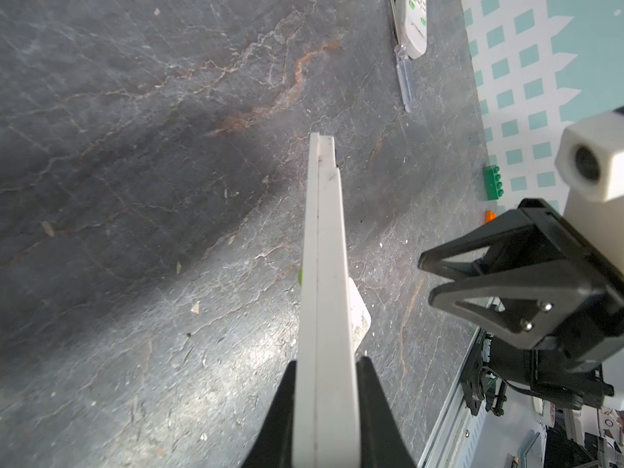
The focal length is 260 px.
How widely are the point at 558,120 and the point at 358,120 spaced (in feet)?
1.698

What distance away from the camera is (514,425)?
1.798 feet

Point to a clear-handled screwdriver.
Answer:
(405,77)

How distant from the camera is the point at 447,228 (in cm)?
39.2

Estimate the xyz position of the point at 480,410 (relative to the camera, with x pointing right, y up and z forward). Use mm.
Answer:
(281, -275, 425)

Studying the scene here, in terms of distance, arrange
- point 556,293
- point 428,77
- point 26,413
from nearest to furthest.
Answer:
point 26,413 → point 556,293 → point 428,77

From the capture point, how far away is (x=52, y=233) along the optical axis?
12.1 cm

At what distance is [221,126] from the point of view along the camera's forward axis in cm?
17.1

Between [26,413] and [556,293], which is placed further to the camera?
[556,293]

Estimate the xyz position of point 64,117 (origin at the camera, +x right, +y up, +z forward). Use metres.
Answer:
(-0.112, 0.050, 0.125)

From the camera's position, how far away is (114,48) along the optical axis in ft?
0.449

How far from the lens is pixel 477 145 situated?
512 mm

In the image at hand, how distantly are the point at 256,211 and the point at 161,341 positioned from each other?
88mm

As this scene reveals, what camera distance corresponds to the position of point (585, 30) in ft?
1.402

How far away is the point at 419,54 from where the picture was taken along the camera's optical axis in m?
0.336

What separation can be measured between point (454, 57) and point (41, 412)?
0.629m

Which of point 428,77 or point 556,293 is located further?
point 428,77

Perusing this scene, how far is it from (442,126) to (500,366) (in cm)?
37.5
